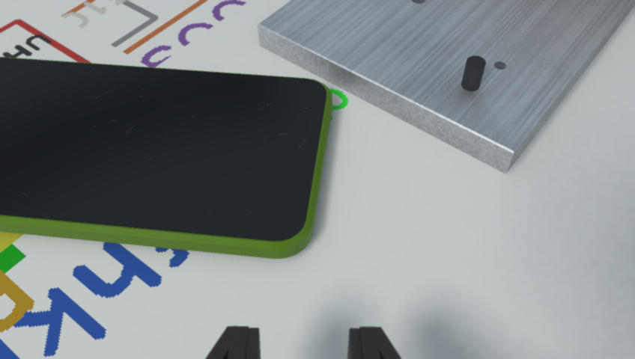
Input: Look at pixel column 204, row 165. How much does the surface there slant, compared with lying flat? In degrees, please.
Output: around 0 deg
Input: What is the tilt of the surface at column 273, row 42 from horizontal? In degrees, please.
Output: around 90 deg
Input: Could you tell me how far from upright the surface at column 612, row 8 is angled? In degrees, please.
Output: around 90 deg
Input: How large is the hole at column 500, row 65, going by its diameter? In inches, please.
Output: around 0.2 inches
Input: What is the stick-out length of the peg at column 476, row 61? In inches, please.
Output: around 0.4 inches
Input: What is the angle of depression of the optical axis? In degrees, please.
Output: around 51 deg
